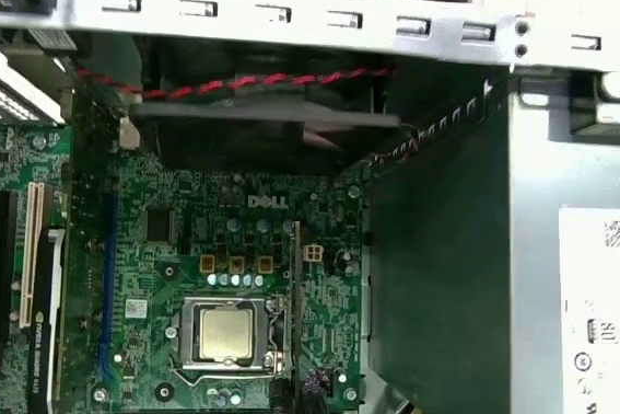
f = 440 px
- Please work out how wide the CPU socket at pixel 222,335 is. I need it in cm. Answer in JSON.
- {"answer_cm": 6.2}
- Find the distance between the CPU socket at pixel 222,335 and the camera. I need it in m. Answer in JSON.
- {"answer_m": 0.270}
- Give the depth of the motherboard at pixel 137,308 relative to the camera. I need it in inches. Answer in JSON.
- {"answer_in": 10.7}
